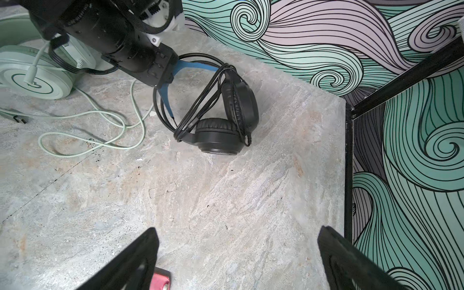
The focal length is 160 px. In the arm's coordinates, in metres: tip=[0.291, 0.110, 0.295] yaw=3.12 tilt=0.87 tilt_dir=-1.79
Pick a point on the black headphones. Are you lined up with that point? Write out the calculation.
Black headphones: at (221, 136)
Spot straight below the gripper: (206, 219)
Gap right in the picture ≈ 0.009 m
Gap up in the picture ≈ 0.127 m
Picture right, in the arm's axes = (cos(yaw), sin(yaw)) = (cos(3.12), sin(3.12)) = (-1.000, 0.022)
Picture up, in the arm's axes = (-sin(yaw), cos(yaw)) = (-0.022, -1.000)
Move = gap right · picture right + gap up · picture up = 0.009 · (-1.000, 0.022) + 0.127 · (-0.022, -1.000) = (-0.012, -0.127) m
Goal = tip + move = (0.291, 0.110) + (-0.012, -0.127) = (0.279, -0.017) m
Distance to move = √((-0.012)² + (-0.127)²) = 0.128 m
Lined up (within 0.02 m)? 0.128 ≥ 0.02, so no
